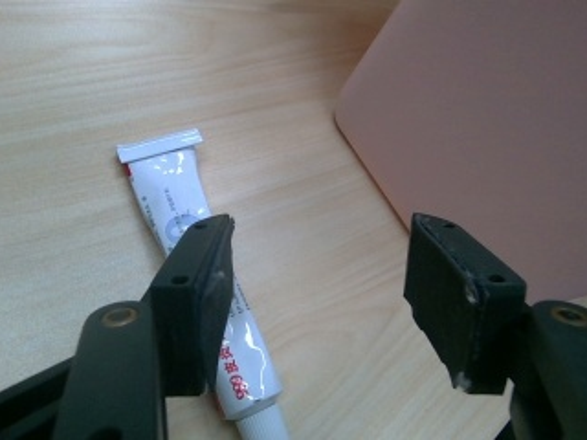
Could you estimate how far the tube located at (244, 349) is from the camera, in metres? 0.130 m
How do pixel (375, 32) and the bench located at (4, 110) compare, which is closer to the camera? The bench located at (4, 110)
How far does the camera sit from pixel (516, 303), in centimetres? 7.0 cm
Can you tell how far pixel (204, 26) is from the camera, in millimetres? 216 mm
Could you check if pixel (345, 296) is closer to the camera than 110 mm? Nope
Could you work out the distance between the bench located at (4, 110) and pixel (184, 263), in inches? 4.9 in
